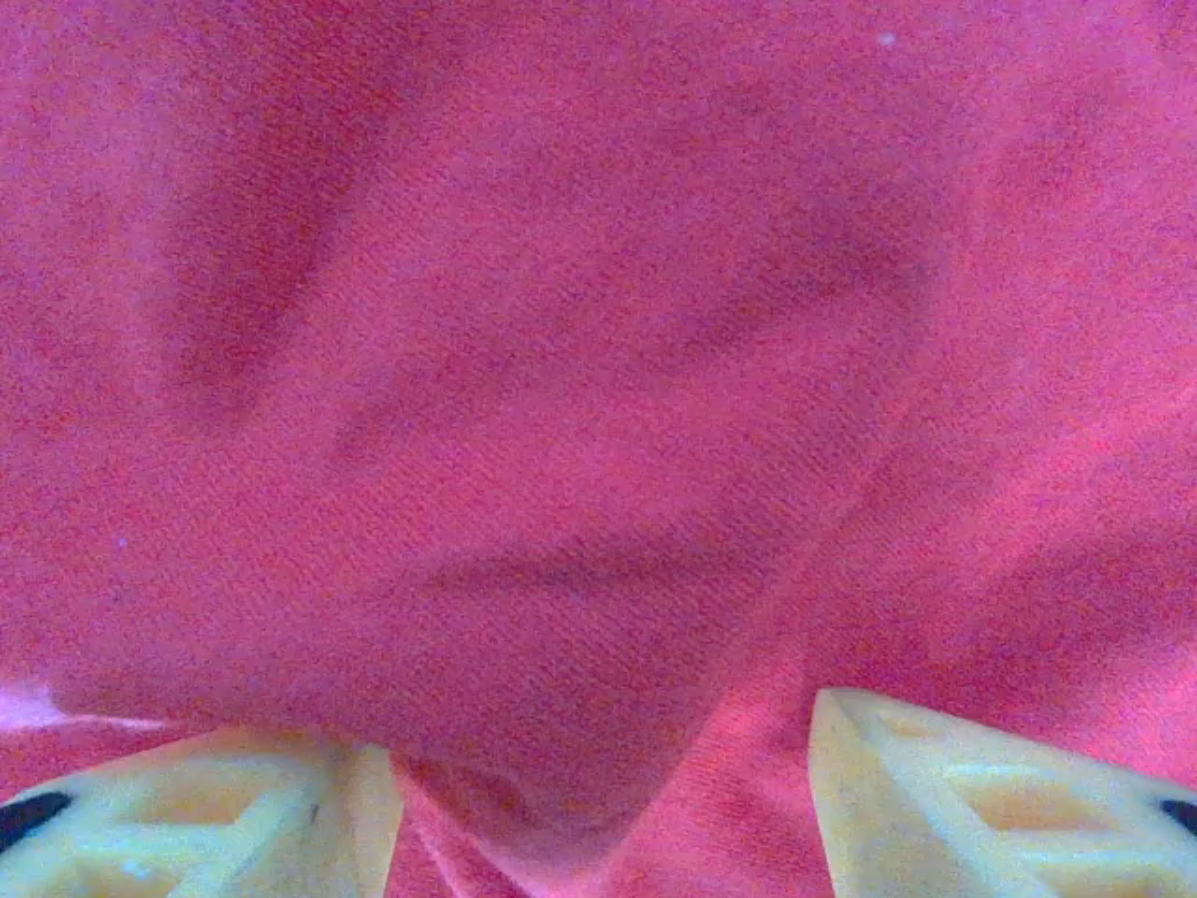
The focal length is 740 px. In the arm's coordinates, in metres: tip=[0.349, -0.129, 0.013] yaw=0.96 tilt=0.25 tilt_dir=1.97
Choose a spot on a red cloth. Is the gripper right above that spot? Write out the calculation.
Red cloth: at (526, 391)
Where the gripper would land: (607, 678)
Offset right in the picture ≈ -0.010 m
Offset up in the picture ≈ 0.038 m
Picture right, in the arm's axes = (cos(yaw), sin(yaw)) = (cos(0.96), sin(0.96)) = (0.574, 0.819)
Picture up, in the arm's axes = (-sin(yaw), cos(yaw)) = (-0.819, 0.574)
Move = offset right × picture right + offset up × picture up = -0.010 × (0.574, 0.819) + 0.038 × (-0.819, 0.574) = (-0.037, 0.014) m
Goal = tip + move = (0.349, -0.129) + (-0.037, 0.014) = (0.312, -0.115) m
Length of the move = √((-0.037)² + 0.014²) = 0.040 m
Lined up (within 0.02 m)? 0.040 ≥ 0.02, so no
